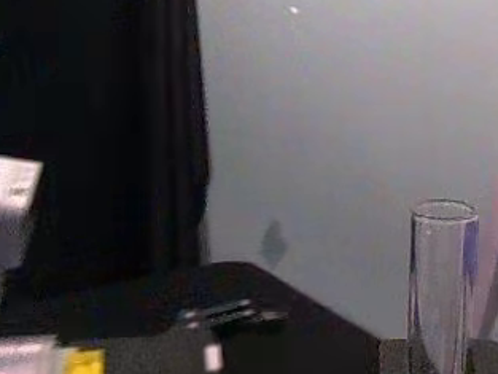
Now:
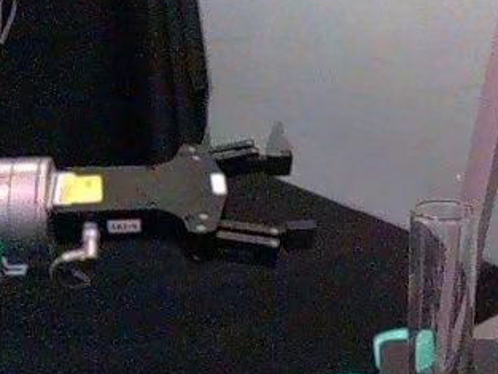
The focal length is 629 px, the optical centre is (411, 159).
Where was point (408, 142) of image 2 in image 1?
[400, 264]
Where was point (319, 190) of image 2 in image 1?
[312, 293]
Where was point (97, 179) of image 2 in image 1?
[98, 356]
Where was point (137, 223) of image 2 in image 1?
out of view
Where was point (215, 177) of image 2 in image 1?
[210, 350]
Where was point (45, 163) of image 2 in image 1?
[49, 342]
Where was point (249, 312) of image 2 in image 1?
out of view
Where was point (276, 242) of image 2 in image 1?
out of view
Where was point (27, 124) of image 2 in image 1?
hidden
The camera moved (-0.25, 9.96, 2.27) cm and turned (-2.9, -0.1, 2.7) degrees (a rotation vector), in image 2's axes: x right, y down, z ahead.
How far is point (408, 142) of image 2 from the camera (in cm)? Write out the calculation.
In image 1: (400, 264)
Lens distortion: small
With the camera's turn undone = (400, 264) rotated by (2.9, 0.1, -2.7) degrees = (405, 232)
Parallax in y = 232 - 142 = 90 px
Pixels from centre = 232 - 159 = 73 px
Depth = (focal length · move down - pixels from centre · move ahead) / parallax = (629 · 9.96 - 73 · 2.27) / 90 = (6264.84 - 165.71) / 90 = 6099.13 / 90 = 67.8 cm
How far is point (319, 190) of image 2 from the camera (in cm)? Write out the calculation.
In image 1: (312, 293)
Lens distortion: small
With the camera's turn undone = (312, 293) rotated by (2.9, 0.1, -2.7) degrees = (320, 264)
Parallax in y = 264 - 190 = 74 px
Pixels from centre = 264 - 159 = 105 px
Depth = (focal length · move down - pixels from centre · move ahead) / parallax = (629 · 9.96 - 105 · 2.27) / 74 = (6264.84 - 238.35) / 74 = 6026.49 / 74 = 81.4 cm
